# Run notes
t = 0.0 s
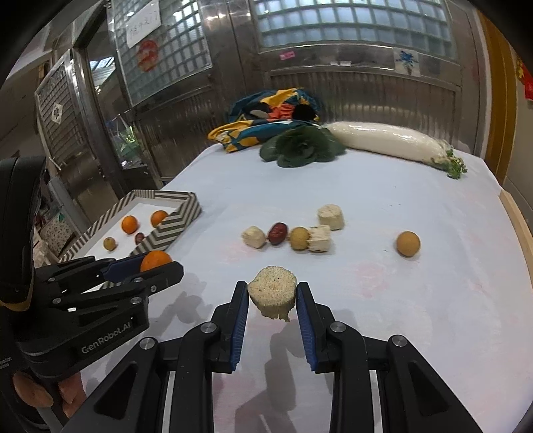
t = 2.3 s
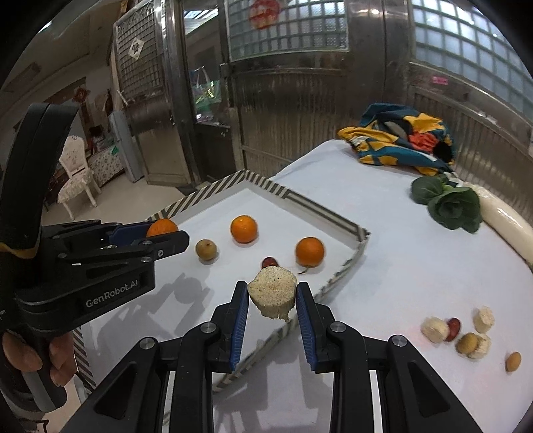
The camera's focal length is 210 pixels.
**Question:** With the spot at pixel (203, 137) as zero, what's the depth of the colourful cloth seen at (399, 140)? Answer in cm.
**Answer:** -122.4 centimetres

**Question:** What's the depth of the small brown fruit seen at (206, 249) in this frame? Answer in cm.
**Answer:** 22.6 centimetres

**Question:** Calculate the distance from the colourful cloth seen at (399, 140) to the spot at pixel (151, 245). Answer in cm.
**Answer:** 50.2 centimetres

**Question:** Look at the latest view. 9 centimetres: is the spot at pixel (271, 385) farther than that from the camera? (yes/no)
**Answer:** Yes

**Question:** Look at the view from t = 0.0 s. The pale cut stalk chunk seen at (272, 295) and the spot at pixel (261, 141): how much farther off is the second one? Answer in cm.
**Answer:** 41.9 centimetres

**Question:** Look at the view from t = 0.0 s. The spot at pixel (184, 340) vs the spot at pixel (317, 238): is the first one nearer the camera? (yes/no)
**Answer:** Yes

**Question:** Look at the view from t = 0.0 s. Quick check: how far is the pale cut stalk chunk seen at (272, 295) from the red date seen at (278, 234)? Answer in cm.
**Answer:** 12.7 centimetres

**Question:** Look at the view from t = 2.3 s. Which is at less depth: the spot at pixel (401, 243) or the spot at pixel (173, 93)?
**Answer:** The spot at pixel (401, 243)

